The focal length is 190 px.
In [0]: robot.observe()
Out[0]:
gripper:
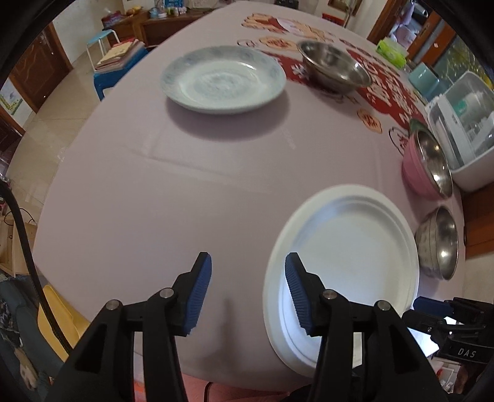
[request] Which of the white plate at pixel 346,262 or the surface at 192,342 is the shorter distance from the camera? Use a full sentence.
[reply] Weighing the white plate at pixel 346,262 against the surface at 192,342 for camera distance, the nearer is the surface at 192,342.
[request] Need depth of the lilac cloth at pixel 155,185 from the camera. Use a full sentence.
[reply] In camera coordinates, the lilac cloth at pixel 155,185 has a depth of 19 centimetres.
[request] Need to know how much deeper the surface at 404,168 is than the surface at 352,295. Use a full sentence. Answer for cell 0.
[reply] The surface at 404,168 is more remote from the camera than the surface at 352,295 by 6 centimetres.
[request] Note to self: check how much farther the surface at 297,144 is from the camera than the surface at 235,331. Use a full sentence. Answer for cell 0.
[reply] Subtracting the depth of the surface at 235,331 from that of the surface at 297,144 gives 6 centimetres.
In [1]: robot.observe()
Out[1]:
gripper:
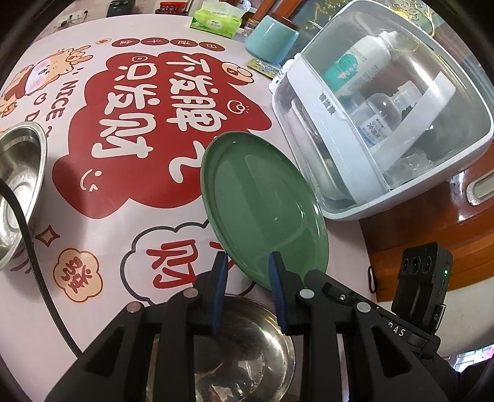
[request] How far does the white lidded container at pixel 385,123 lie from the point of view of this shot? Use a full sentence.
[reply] The white lidded container at pixel 385,123 lies at roughly 15 centimetres from the camera.
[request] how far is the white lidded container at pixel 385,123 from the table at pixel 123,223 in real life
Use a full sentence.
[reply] The straight-line distance between the table at pixel 123,223 and the white lidded container at pixel 385,123 is 29 centimetres.
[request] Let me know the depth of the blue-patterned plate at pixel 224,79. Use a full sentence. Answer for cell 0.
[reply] From the lens, the blue-patterned plate at pixel 224,79 is about 24 centimetres away.
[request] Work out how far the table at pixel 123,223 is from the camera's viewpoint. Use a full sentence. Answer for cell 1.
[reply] The table at pixel 123,223 appears at a camera distance of 15 centimetres.
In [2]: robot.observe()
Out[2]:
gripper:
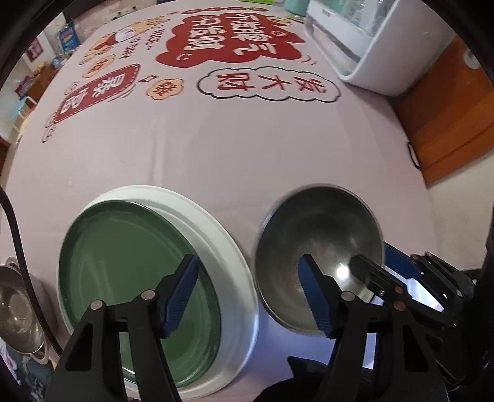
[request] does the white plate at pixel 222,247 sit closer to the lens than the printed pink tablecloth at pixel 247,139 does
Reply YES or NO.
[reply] YES
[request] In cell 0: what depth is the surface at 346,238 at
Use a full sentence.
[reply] The distance from the camera to the surface at 346,238 is 19 centimetres.
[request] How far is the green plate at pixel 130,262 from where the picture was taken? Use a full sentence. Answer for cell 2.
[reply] Looking through the camera, the green plate at pixel 130,262 is about 13 centimetres away.
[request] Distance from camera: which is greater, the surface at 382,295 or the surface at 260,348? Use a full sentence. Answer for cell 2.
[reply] Of the pair the surface at 382,295 and the surface at 260,348, the one farther out is the surface at 260,348.
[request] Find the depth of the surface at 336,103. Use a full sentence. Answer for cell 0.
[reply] The depth of the surface at 336,103 is 26 centimetres.
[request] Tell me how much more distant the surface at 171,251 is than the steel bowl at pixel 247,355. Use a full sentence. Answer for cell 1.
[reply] Depth-wise, the surface at 171,251 exceeds the steel bowl at pixel 247,355 by 5 centimetres.
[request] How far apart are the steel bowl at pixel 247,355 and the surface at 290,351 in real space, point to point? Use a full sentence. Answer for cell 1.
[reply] From the steel bowl at pixel 247,355 to the surface at 290,351 it is 3 centimetres.
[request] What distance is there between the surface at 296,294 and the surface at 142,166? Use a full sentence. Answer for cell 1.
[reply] The real-world distance between the surface at 296,294 and the surface at 142,166 is approximately 18 centimetres.
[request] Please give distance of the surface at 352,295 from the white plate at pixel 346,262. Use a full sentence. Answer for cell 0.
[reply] The surface at 352,295 and the white plate at pixel 346,262 are 4 centimetres apart.
